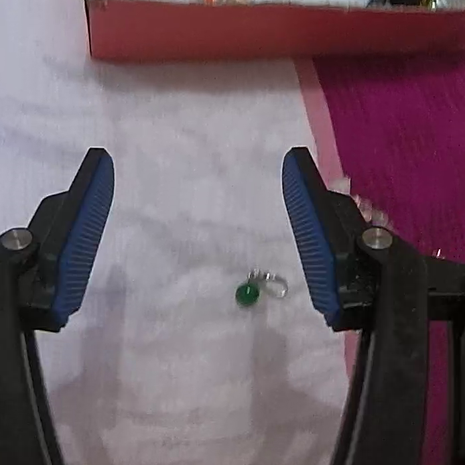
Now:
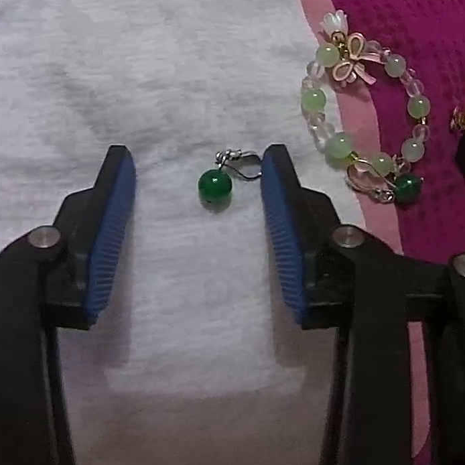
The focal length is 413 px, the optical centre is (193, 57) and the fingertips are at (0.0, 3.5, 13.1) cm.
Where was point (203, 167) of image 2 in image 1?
[239, 282]
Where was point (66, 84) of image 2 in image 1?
[140, 216]
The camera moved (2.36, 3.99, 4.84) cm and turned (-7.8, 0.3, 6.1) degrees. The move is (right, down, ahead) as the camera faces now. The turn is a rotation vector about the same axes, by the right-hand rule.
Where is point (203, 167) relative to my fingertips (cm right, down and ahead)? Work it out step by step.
Match in image 1: (239, 282)
Lens distortion: too large to triangulate
Depth ≈ 11.6 cm
Right of the camera = (x - centre x) * depth / focal length = (203 - 193) * 11.6 / 413 = 0.3 cm
Down from the camera = (y - centre y) * depth / focal length = (167 - 57) * 11.6 / 413 = 3.1 cm
Offset = (right, down, depth) - fingertips = (0.3, 3.1, 11.6) - (0.0, 3.5, 13.1) = (0.3, -0.4, -1.5) cm
Would closing now pinch that exact spot? yes
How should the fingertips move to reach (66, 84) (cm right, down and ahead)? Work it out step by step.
Match in image 1: (140, 216)
Lens distortion: large, but it has little effect on this depth
With the camera's turn undone = (140, 216) rotated by (7.8, -0.3, -6.1) degrees = (154, 159)
Shift in x = 154 - 66 = 88 px
Pixels from centre = 154 - 193 = -39 px
Depth = (focal length * move right - pixels from centre * move ahead) / shift = (413 * 2.36 - (-39) * 4.84) / 88 = (974.68 - (-188.76)) / 88 = 1163.44 / 88 = 13.2 cm
Right of the camera = (x - centre x) * depth / focal length = (66 - 193) * 13.2 / 413 = -4.1 cm
Down from the camera = (y - centre y) * depth / focal length = (84 - 57) * 13.2 / 413 = 0.9 cm
Offset = (right, down, depth) - fingertips = (-4.1, 0.9, 13.2) - (0.0, 3.5, 13.1) = (-4.1, -2.6, 0.1) cm
Would closing now pinch that exact spot? no
